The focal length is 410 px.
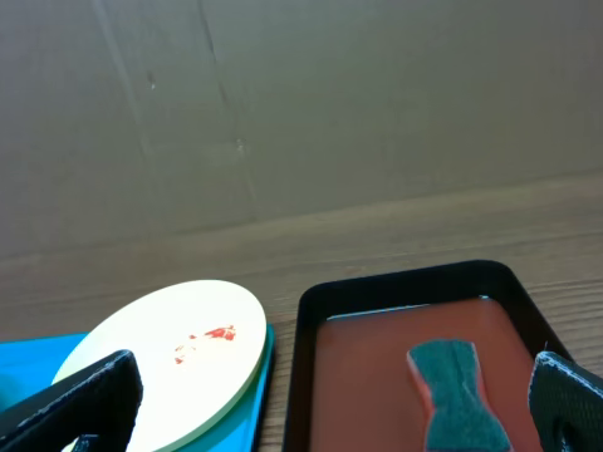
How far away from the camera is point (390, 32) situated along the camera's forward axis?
1.707 ft

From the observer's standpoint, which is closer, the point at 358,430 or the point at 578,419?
the point at 578,419

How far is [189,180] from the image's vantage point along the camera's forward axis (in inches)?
25.42

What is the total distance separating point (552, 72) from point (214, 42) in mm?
454

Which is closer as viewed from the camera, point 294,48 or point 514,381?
point 514,381

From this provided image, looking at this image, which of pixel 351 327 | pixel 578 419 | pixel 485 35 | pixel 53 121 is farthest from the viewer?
pixel 53 121

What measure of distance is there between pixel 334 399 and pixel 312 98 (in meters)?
0.406

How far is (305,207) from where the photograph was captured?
2.109 feet

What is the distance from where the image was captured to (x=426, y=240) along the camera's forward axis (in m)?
0.493

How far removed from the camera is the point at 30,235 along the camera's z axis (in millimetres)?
724

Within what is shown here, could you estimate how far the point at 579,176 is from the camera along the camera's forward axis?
562mm

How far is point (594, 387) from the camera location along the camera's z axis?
0.069m

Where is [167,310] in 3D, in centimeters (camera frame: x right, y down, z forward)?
(-13.4, 8.6, 42.4)

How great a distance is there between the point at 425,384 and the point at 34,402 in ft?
0.836

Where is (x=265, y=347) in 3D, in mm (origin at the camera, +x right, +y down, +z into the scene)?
(-31, 107, 364)

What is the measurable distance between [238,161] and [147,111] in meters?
0.146

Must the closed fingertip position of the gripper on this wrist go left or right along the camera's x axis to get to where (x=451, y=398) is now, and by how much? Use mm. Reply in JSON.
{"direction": "right", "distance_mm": 90}

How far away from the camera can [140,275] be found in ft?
1.882

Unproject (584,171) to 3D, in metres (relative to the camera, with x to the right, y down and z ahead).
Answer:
(0.420, -0.081, 0.568)

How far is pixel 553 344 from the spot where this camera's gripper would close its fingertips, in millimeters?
240

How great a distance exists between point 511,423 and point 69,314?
496 mm

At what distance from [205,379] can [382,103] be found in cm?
41.6

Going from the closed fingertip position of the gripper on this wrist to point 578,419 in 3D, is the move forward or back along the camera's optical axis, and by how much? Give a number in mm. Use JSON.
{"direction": "back", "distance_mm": 22}

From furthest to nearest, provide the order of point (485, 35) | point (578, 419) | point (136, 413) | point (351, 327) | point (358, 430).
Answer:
point (485, 35) > point (351, 327) > point (358, 430) > point (136, 413) > point (578, 419)

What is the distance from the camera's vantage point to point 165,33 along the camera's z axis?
55.5cm

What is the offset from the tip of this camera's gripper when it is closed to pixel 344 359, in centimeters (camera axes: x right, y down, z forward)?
(3.0, 7.8, 24.6)

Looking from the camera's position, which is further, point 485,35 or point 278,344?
point 485,35
